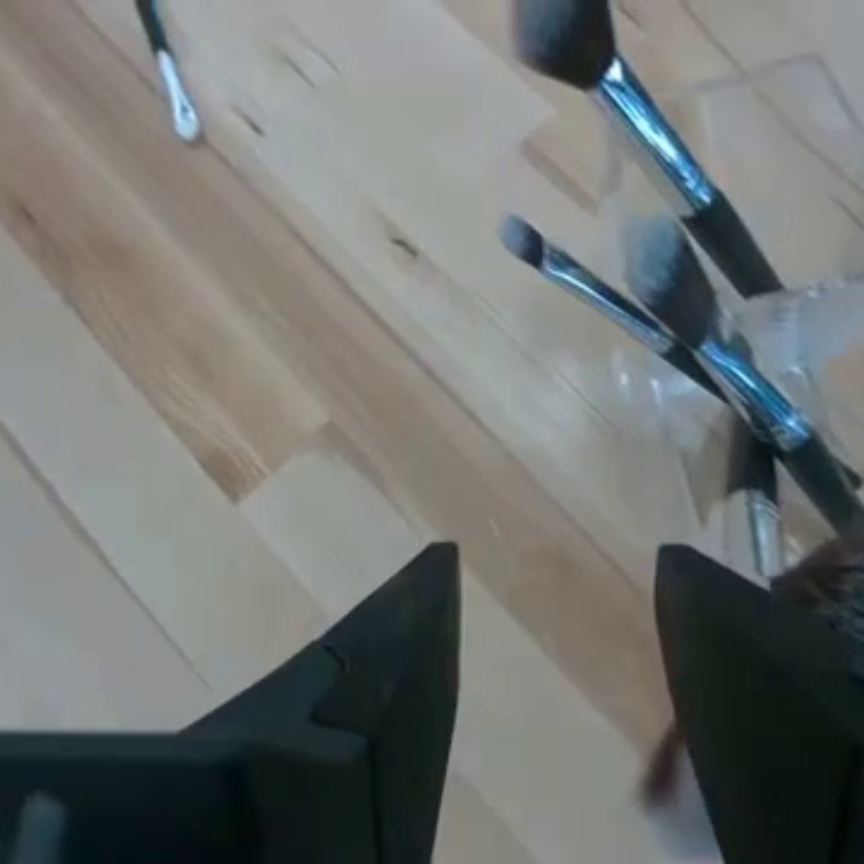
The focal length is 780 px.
| finger-to-holder seen at (843, 361) gap | 17.8 cm |
